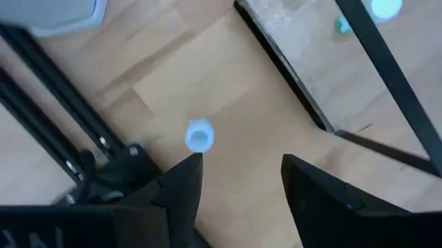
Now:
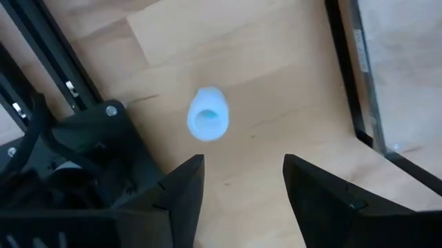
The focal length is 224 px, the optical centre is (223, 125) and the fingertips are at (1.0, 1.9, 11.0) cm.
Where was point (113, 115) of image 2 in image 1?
[136, 155]
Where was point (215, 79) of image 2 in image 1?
[201, 112]
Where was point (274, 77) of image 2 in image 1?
[241, 99]
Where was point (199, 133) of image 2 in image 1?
[194, 148]
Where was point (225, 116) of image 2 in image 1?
[211, 133]
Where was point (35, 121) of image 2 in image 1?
[86, 169]
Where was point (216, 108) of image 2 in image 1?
[204, 129]
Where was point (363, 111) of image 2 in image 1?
[313, 107]
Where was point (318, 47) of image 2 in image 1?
[265, 72]
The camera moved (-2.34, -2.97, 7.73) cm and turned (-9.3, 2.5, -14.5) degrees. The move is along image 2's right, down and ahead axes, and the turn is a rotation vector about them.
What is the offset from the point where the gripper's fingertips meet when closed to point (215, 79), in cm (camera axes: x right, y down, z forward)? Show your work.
In image 1: (201, 112)
Lens distortion: small
Without the rotation = (201, 112) rotated by (9.3, -2.5, 14.5) degrees = (199, 68)
Parallax in x = 199 - 215 = -16 px
Pixels from centre = 199 - 223 = -24 px
Depth = (focal length · move right - pixels from centre · move ahead) / parallax = (224 · (-2.34) - (-24) · 7.73) / (-16) = (-524.16 - (-185.52)) / (-16) = -338.64 / (-16) = 21.2 cm
Right of the camera = (x - centre x) · depth / focal length = (215 - 223) · 21.2 / 224 = -0.8 cm
Down from the camera = (y - centre y) · depth / focal length = (79 - 125) · 21.2 / 224 = -4.4 cm
Offset = (right, down, depth) - fingertips = (-0.8, -4.4, 21.2) - (1.0, 1.9, 11.0) = (-1.8, -6.3, 10.2) cm
Would the fingertips close on that exact spot? no
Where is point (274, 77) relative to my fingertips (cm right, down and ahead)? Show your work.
In image 1: (241, 99)
Lens distortion: small
Without the rotation = (241, 99) rotated by (9.3, -2.5, 14.5) degrees = (242, 66)
Parallax in x = 242 - 274 = -32 px
Pixels from centre = 242 - 223 = 19 px
Depth = (focal length · move right - pixels from centre · move ahead) / parallax = (224 · (-2.34) - 19 · 7.73) / (-32) = (-524.16 - 146.87) / (-32) = -671.03 / (-32) = 21.0 cm
Right of the camera = (x - centre x) · depth / focal length = (274 - 223) · 21.0 / 224 = 4.8 cm
Down from the camera = (y - centre y) · depth / focal length = (77 - 125) · 21.0 / 224 = -4.5 cm
Offset = (right, down, depth) - fingertips = (4.8, -4.5, 21.0) - (1.0, 1.9, 11.0) = (3.8, -6.4, 10.0) cm
Would the fingertips close on that exact spot? no
